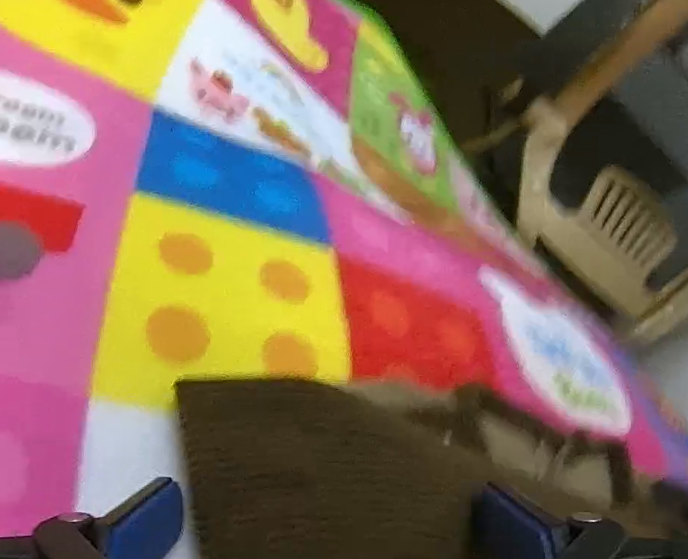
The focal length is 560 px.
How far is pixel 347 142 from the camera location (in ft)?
1.661

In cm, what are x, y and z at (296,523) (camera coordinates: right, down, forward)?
(-1.2, 6.0, 12.9)

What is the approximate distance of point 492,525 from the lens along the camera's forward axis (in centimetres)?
12.8

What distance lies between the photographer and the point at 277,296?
0.215m

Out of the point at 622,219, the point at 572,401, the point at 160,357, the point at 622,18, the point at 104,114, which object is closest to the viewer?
the point at 160,357

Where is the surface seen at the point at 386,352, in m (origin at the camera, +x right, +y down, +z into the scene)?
(0.018, 0.030, 0.230)

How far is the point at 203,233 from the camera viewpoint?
216mm

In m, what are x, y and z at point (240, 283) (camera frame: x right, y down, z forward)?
(-0.039, 0.001, 0.209)

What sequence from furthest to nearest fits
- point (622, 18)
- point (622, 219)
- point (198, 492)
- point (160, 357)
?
point (622, 219), point (622, 18), point (160, 357), point (198, 492)

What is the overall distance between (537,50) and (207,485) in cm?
69.3

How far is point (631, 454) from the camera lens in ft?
1.048

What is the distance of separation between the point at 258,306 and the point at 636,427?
0.971ft

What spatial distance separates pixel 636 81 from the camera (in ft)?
2.247

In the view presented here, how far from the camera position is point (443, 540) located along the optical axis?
0.134 metres

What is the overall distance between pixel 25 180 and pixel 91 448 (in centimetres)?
10.8

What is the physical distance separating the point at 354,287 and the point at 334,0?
1.661ft

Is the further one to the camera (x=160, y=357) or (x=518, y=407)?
(x=518, y=407)

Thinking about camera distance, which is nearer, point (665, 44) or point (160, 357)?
point (160, 357)

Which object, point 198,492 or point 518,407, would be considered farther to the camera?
point 518,407

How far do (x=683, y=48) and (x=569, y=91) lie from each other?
18.7 cm

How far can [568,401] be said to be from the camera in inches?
11.95

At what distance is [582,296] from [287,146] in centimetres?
63.4

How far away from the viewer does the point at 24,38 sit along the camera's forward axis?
9.30 inches
